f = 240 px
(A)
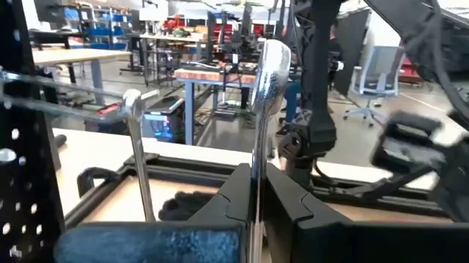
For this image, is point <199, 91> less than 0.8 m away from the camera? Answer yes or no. No.
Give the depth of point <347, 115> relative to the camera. 3.610 m.
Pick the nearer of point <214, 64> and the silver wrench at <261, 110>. The silver wrench at <261, 110>.
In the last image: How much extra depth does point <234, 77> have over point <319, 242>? 1.595 m.
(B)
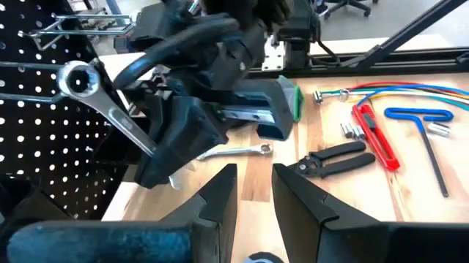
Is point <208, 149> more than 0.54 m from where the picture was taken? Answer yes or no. No.
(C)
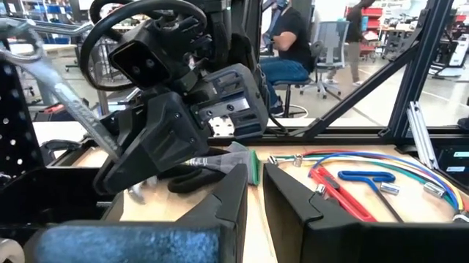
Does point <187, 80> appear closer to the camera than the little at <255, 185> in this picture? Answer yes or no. Yes.
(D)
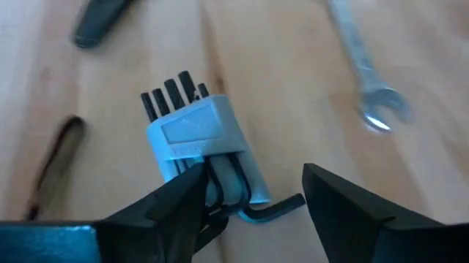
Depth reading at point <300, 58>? 0.148 m.
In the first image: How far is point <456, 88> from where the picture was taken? 0.222 m.
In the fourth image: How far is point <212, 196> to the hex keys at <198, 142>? 0.024 m.
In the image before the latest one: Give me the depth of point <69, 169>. 0.278 m.
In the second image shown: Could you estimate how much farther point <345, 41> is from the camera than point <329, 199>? 0.552 m.
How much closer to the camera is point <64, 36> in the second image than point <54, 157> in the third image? 0.197 m.
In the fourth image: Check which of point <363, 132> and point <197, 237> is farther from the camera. Point <363, 132>.
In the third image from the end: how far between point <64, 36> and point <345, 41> 0.615 m.
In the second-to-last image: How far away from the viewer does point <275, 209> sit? 0.084 m.
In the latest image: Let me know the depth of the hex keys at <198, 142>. 0.103 m.
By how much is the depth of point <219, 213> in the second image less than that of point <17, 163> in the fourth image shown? 0.051 m.
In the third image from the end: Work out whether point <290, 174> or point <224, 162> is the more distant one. Point <224, 162>.
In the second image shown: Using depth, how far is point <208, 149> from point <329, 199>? 0.156 m.
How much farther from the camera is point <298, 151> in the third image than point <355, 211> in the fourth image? 0.464 m.
